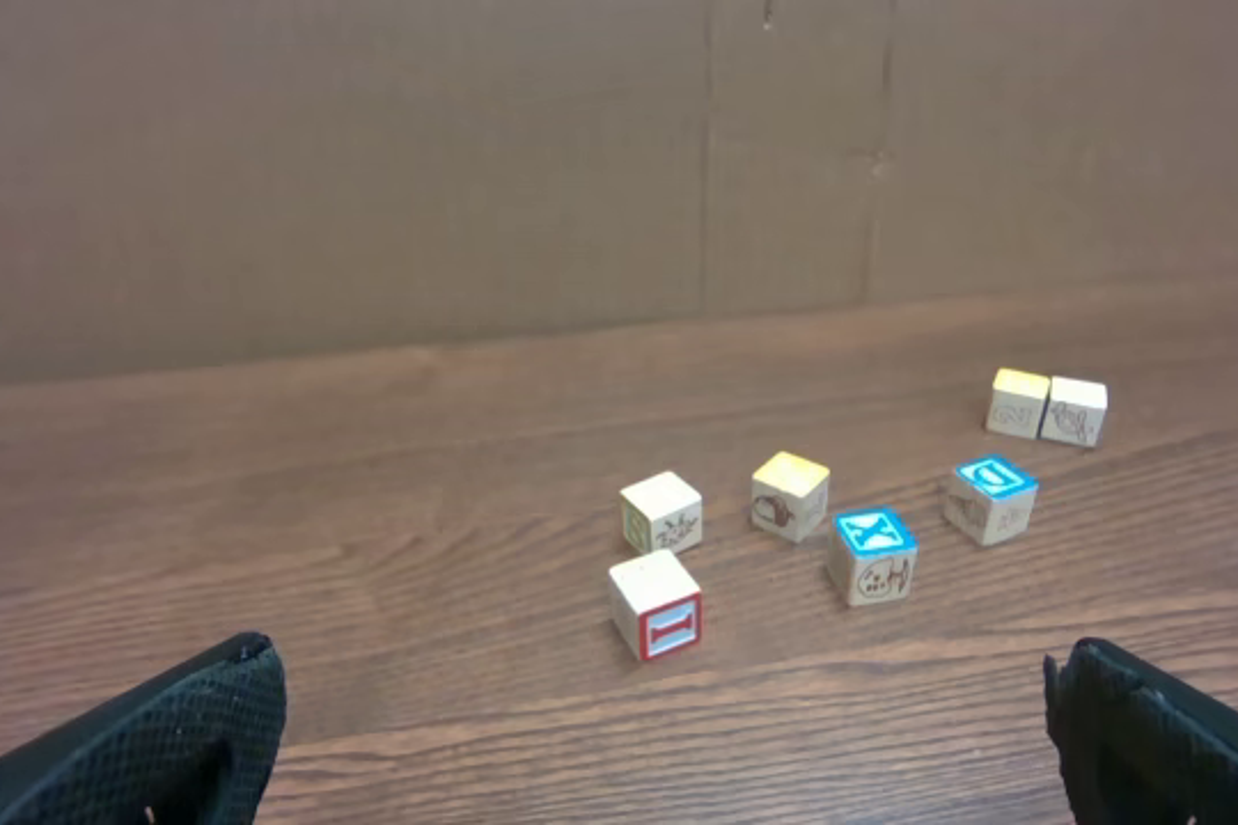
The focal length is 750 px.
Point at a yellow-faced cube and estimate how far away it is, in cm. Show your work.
Pixel: (792, 480)
Opposite edges: (774, 533), (803, 458)
Size in pixels = √((803 − 774)² + (533 − 458)²) = 80 px
Physical size ≈ 4.1 cm
Distance = focal length × physical size / size in pixels = 750 × 4.1 / 80 = 38.4 cm
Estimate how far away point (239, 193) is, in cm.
54.0
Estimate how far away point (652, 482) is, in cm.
37.4
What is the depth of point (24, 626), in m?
0.338
